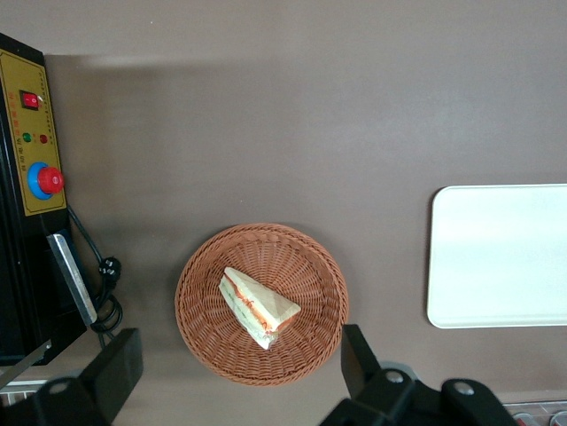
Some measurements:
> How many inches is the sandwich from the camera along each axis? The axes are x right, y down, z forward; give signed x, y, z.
(-1.9, 5.4, 21.0)
